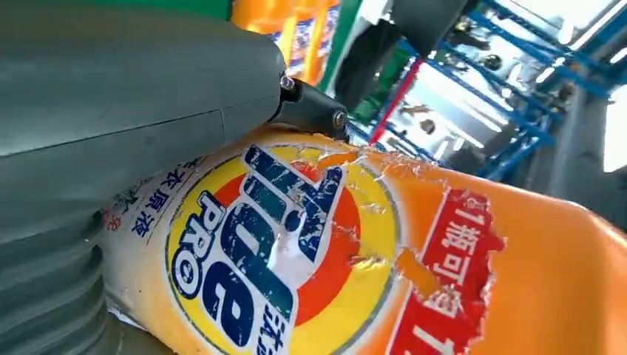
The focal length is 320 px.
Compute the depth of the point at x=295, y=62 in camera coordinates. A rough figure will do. The z-distance from the camera to the point at x=295, y=62 is 49 centimeters.
